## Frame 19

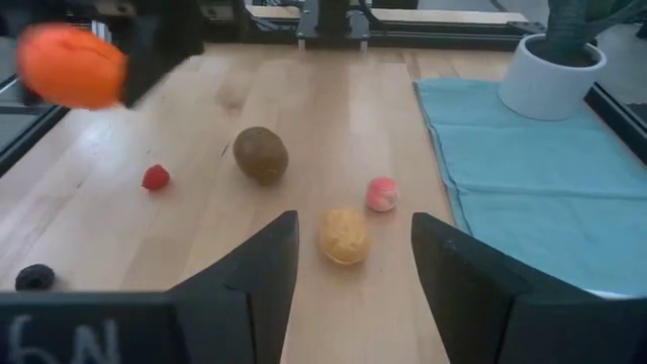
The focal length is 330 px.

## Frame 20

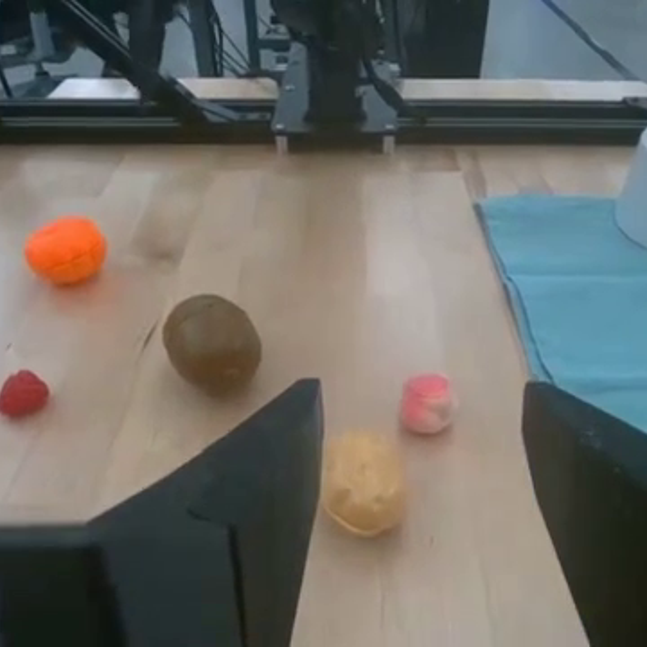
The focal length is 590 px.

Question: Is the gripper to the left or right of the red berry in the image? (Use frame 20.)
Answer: right

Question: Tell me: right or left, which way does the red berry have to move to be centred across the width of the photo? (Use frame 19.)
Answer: right

